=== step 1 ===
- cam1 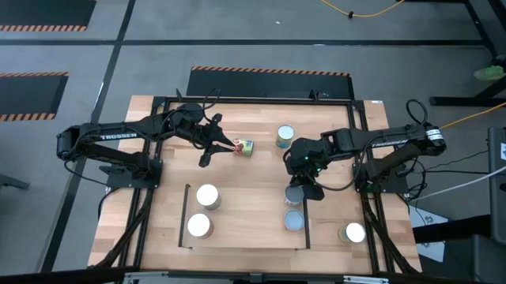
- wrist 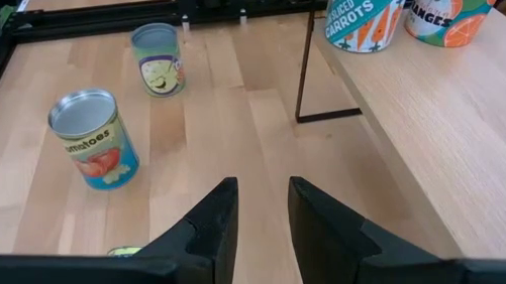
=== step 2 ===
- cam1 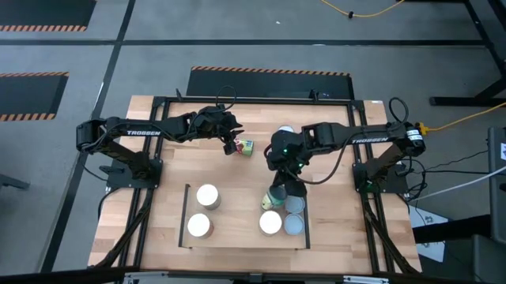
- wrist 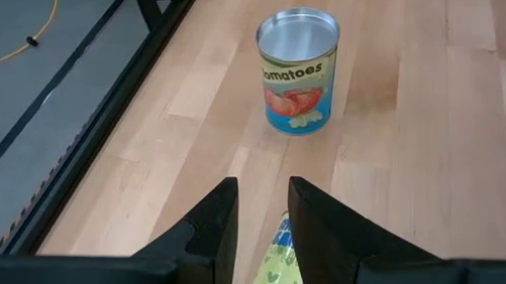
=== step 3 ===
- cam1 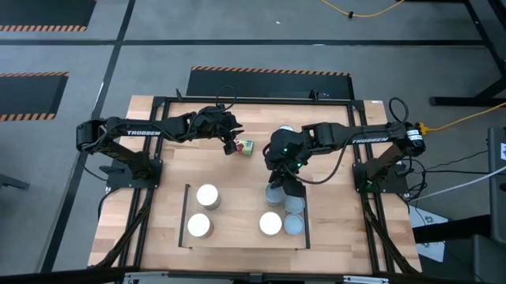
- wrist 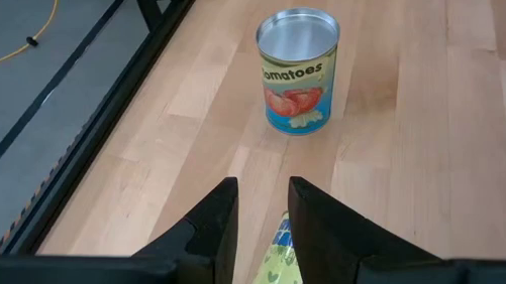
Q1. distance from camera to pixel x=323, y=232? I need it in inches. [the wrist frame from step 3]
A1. approximately 3.0 inches

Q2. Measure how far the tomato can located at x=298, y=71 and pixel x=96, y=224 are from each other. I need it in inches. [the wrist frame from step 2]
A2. approximately 9.1 inches

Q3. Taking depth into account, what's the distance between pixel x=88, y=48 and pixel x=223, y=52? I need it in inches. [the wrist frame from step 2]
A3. approximately 70.5 inches

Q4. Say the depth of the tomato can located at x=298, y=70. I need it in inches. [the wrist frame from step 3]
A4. approximately 10.2 inches

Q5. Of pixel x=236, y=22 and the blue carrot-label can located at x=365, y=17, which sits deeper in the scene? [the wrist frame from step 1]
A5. pixel x=236, y=22

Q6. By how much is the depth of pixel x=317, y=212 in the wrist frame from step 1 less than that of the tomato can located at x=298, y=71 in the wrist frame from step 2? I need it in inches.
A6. 7.1 inches

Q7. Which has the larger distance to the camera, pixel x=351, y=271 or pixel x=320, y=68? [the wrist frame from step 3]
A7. pixel x=320, y=68

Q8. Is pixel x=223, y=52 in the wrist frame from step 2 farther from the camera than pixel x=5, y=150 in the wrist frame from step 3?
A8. nope

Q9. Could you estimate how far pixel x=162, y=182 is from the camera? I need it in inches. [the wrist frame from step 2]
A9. approximately 12.6 inches

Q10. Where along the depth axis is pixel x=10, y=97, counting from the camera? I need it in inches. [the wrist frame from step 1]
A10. approximately 18.6 inches

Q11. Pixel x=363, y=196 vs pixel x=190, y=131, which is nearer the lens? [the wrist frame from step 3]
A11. pixel x=363, y=196

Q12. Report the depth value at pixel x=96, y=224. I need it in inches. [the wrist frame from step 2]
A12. approximately 11.9 inches

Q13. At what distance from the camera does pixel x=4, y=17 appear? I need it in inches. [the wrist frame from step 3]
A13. approximately 86.8 inches

